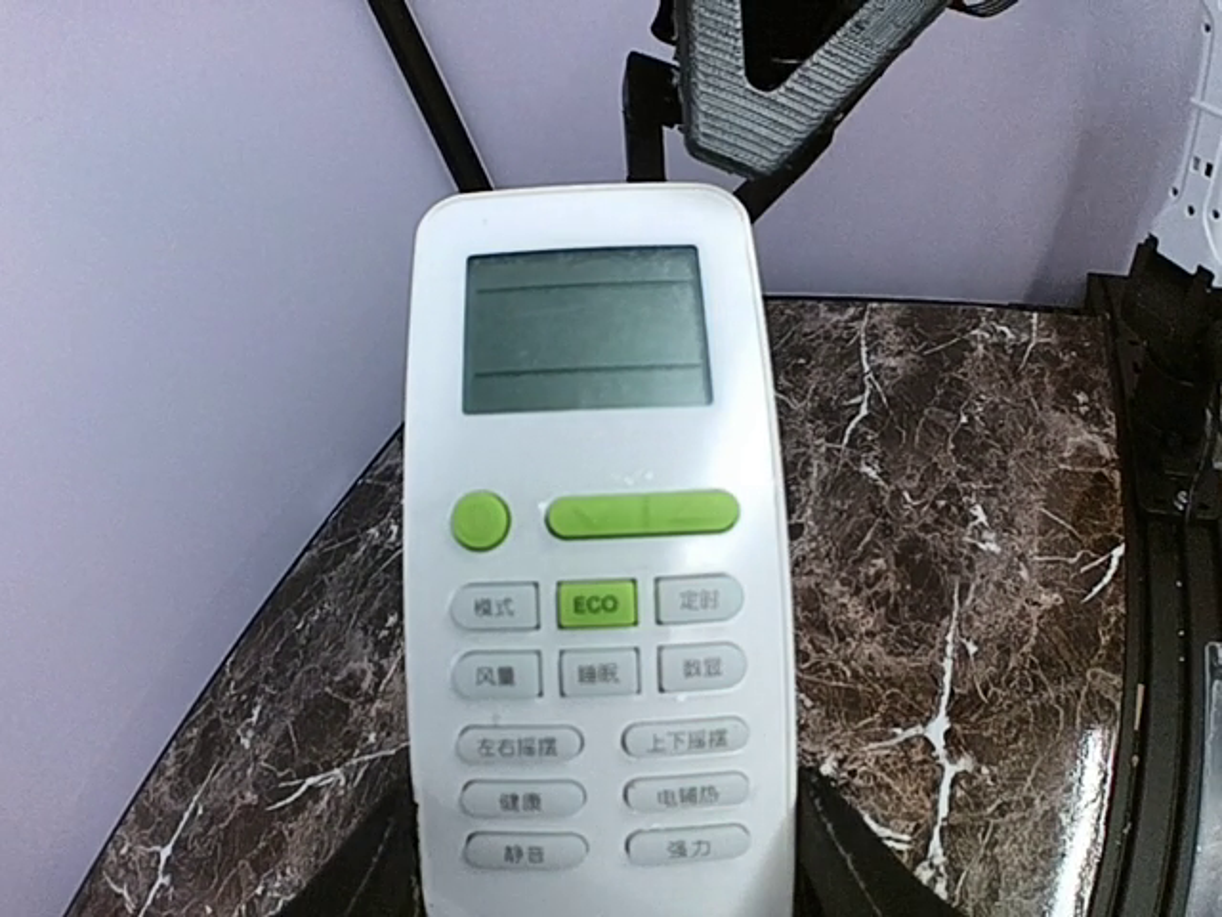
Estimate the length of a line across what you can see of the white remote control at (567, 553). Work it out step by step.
Actual span ≈ 5.3 cm
Edges: (405, 558), (785, 548)
Span in the image = √((785 − 405)² + (558 − 548)²) = 380 px
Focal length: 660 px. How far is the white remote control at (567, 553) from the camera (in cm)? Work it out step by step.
Depth = focal length × actual span / span in the image = 660 × 5.3 / 380 = 9.2 cm
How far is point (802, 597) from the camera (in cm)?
41.1
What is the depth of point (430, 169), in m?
0.761
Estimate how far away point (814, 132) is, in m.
0.094
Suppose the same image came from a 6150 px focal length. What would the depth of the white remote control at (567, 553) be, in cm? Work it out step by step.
Depth = focal length × actual span / span in the image = 6150 × 5.3 / 380 = 85.8 cm
